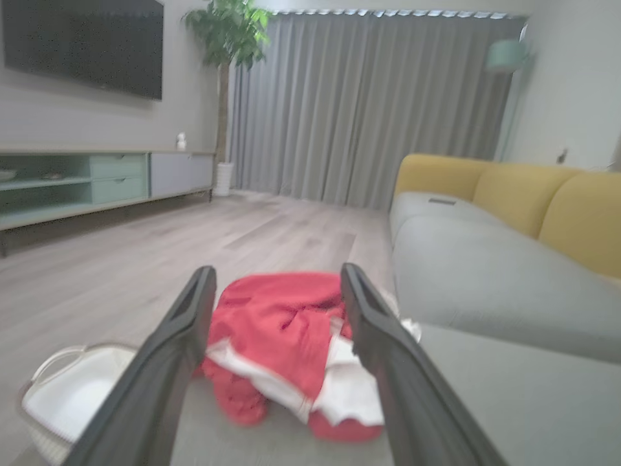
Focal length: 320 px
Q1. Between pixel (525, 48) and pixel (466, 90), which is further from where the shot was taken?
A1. pixel (466, 90)

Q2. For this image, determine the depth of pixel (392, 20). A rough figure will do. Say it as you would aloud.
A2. three hundred fifty-three centimetres

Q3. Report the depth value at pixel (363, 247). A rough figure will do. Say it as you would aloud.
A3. two hundred twenty-nine centimetres

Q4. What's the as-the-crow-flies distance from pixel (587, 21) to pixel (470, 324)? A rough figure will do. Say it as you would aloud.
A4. two hundred sixty centimetres

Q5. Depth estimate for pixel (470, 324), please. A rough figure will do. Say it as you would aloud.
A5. seventy centimetres

